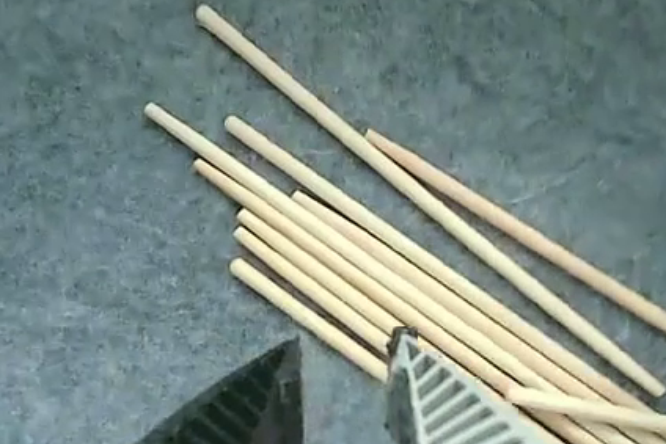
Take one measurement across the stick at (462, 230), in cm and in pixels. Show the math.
Real size ≈ 19.6 cm
Edge pixels: (197, 10), (661, 395)
Apparent size = √((661 - 197)² + (395 - 10)²) = 603 px
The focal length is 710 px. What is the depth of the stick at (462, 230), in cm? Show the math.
Depth = focal length × real size / apparent size = 710 × 19.6 / 603 = 23.1 cm
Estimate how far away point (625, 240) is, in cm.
23.4
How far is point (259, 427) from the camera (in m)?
0.101
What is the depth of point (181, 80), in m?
0.239
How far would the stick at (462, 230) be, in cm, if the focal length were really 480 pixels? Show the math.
Depth = focal length × real size / apparent size = 480 × 19.6 / 603 = 15.6 cm
